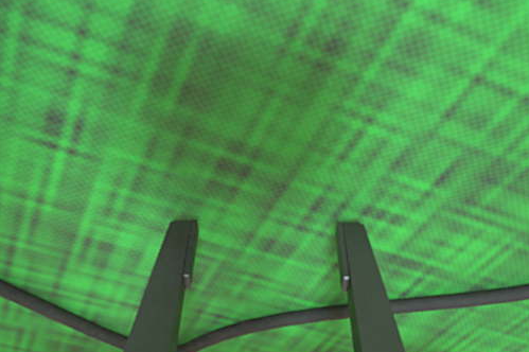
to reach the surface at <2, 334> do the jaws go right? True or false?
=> False
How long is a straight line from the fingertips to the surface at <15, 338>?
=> Roughly 4.4 inches
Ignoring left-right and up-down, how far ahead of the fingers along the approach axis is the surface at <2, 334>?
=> Roughly 0.2 inches
